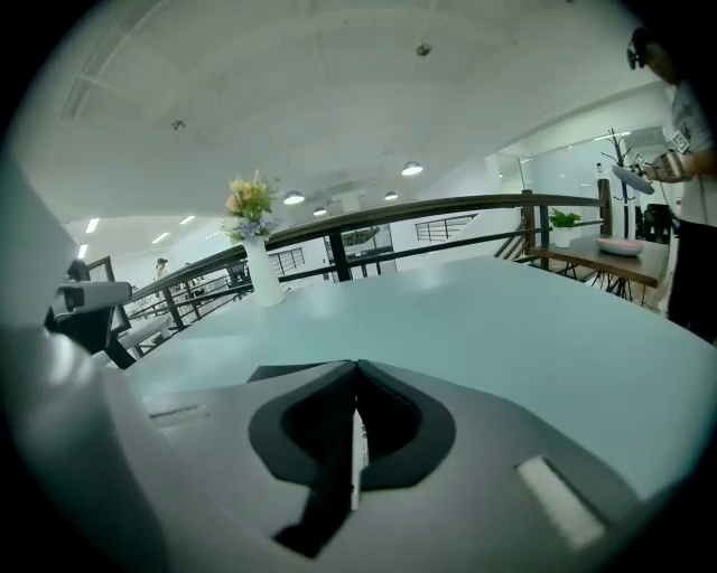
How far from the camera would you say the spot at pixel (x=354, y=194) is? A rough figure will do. 20 feet
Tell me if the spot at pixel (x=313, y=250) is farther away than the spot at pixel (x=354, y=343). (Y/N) Y
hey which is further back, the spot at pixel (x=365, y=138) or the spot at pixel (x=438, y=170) the spot at pixel (x=438, y=170)
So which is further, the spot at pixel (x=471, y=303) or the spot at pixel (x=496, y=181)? the spot at pixel (x=496, y=181)
